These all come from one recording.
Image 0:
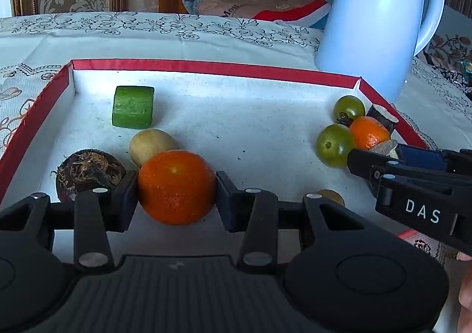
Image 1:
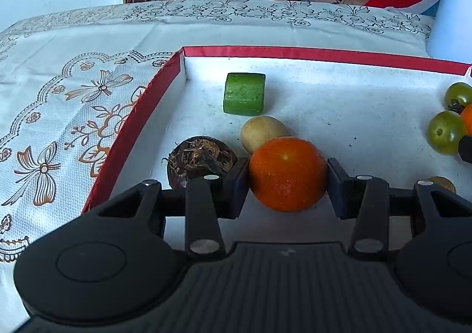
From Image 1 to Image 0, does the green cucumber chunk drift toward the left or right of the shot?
left

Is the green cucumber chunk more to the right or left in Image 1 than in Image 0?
right

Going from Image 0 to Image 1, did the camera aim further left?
yes

